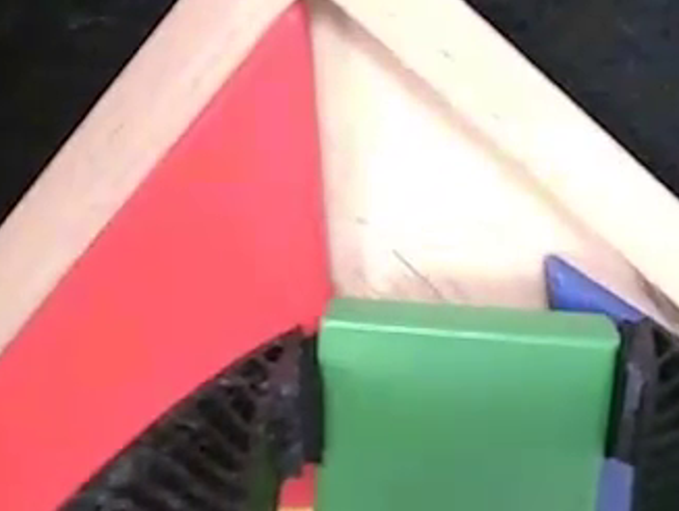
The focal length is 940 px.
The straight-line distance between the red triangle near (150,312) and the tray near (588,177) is 0.060 meters.
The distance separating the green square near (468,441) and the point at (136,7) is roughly 0.069 meters.
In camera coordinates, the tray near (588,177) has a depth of 0.121 meters.
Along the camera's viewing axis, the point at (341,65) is 0.118 meters out.
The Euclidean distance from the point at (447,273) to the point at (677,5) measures 0.046 meters.
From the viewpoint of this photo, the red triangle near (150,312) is 0.127 meters away.
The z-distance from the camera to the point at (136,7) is 0.119 meters.
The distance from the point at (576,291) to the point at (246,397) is 0.046 meters.
